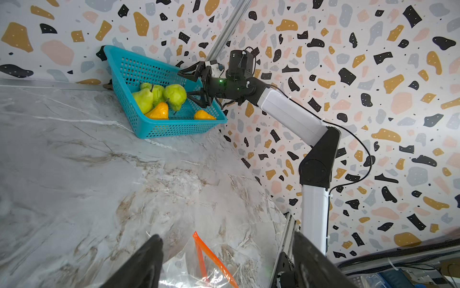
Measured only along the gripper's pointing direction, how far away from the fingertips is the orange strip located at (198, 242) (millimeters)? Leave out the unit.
197
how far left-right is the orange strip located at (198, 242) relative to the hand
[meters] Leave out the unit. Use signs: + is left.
+0.069
